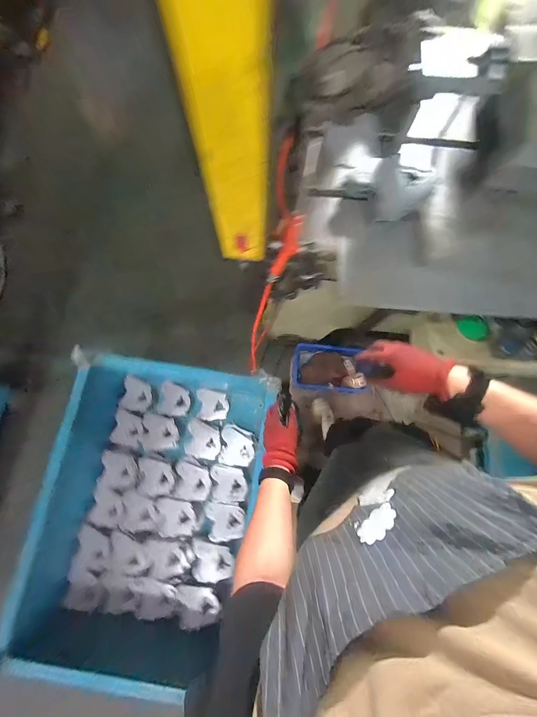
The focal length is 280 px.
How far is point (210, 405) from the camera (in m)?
1.226
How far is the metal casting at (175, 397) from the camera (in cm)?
120.4
